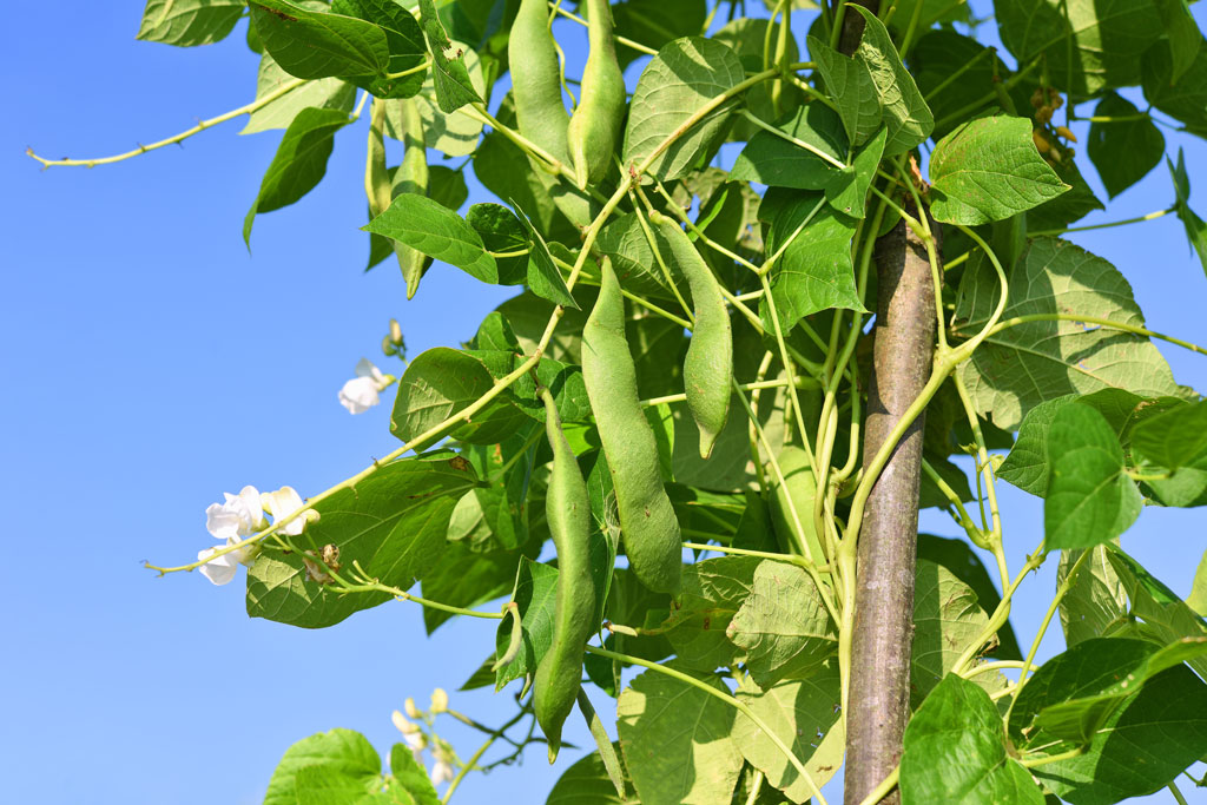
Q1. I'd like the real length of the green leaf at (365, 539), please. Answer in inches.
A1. 4.4

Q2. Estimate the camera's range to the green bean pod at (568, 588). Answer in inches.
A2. 20.4

